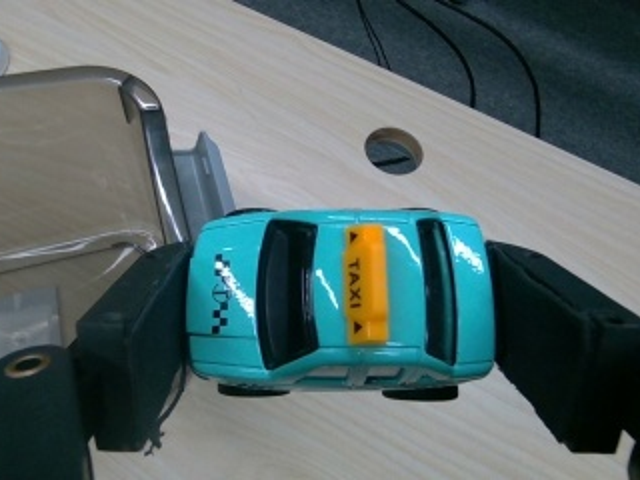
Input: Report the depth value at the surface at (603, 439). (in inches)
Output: 2.7 in.
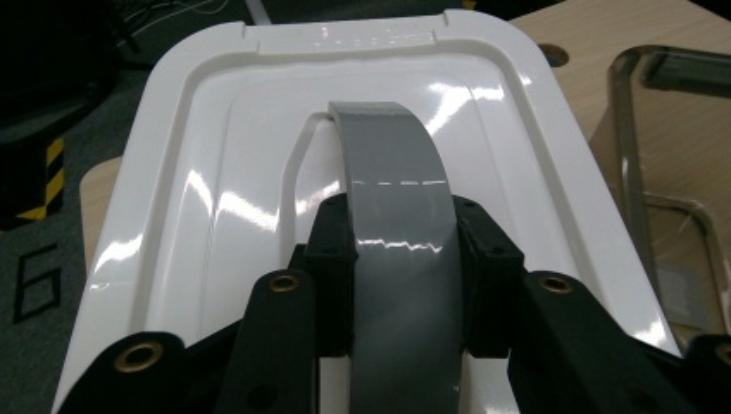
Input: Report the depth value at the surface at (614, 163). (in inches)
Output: 8.4 in.
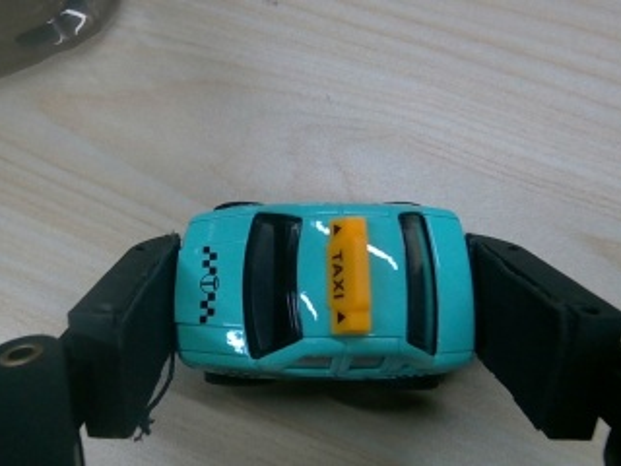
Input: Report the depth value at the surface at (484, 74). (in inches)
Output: 5.1 in.
